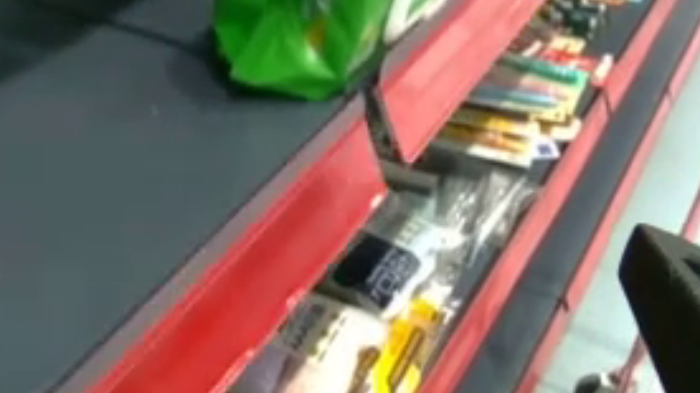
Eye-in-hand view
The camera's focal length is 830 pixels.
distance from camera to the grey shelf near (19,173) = 32 centimetres
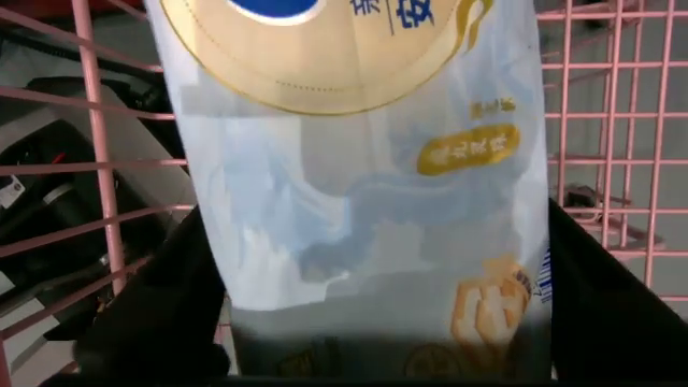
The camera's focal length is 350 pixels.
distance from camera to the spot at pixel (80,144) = 59 centimetres
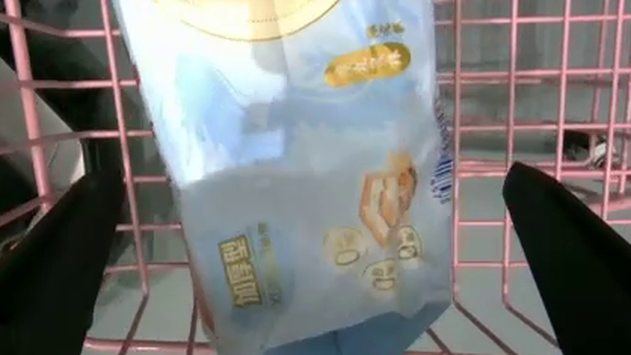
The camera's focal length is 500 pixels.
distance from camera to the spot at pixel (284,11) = 12 centimetres
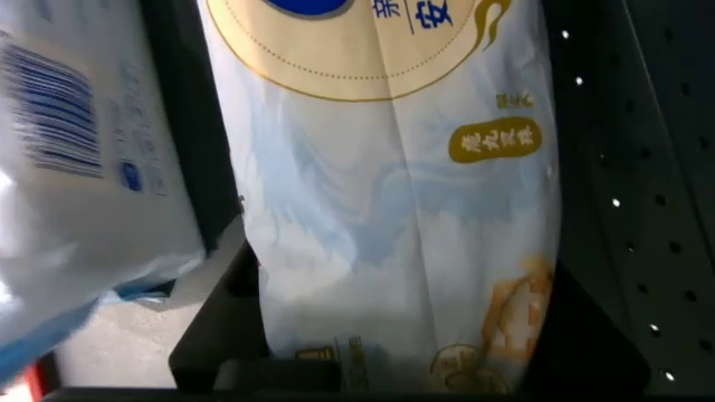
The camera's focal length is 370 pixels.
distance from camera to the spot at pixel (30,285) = 8 centimetres
